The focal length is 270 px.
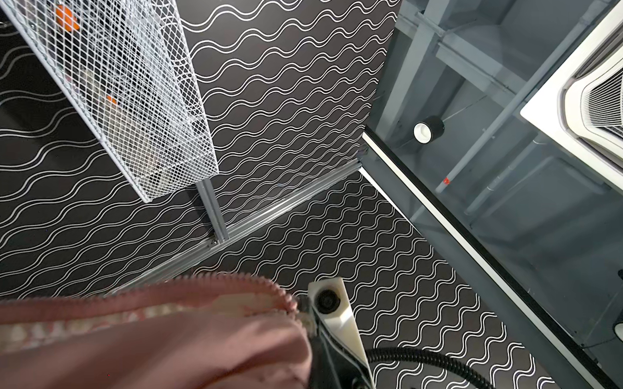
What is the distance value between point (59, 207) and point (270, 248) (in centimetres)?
47.9

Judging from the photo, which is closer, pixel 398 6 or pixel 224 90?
pixel 224 90

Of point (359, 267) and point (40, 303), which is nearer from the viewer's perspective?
point (40, 303)

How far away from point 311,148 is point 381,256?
0.358 metres

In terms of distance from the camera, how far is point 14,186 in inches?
15.14

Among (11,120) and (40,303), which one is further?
(11,120)

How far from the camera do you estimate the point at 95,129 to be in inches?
10.12

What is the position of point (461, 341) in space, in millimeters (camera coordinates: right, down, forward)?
(372, 338, 690)

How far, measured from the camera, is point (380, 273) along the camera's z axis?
2.510ft

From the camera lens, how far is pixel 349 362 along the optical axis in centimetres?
15.2

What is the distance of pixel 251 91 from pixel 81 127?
0.879 ft

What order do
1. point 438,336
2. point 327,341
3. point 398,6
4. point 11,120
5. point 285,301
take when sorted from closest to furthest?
point 327,341
point 285,301
point 11,120
point 398,6
point 438,336

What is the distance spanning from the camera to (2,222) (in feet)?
1.344

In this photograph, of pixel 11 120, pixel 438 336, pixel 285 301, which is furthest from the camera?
pixel 438 336

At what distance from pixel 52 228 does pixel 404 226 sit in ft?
2.748

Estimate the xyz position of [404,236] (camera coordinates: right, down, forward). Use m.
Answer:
(0.281, 0.116, 0.822)

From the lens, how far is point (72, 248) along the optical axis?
527 mm

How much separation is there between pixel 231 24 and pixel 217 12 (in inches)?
1.01

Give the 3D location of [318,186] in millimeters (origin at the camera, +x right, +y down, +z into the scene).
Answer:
(22, -29, 873)

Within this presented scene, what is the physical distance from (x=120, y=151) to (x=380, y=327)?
66.5cm

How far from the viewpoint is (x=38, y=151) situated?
372 mm

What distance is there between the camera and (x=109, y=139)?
0.942ft

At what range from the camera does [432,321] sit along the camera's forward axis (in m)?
0.710
